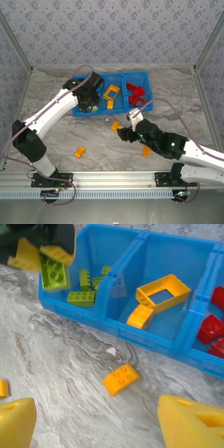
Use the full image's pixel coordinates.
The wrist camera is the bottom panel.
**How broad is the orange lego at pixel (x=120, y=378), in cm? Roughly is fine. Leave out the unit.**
3

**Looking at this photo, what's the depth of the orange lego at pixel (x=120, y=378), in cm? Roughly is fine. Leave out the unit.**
31

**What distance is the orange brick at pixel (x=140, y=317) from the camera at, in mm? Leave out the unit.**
356

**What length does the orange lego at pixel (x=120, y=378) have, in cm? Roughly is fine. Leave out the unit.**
6

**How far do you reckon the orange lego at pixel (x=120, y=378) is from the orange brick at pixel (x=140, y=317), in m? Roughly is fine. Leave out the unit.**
0.13

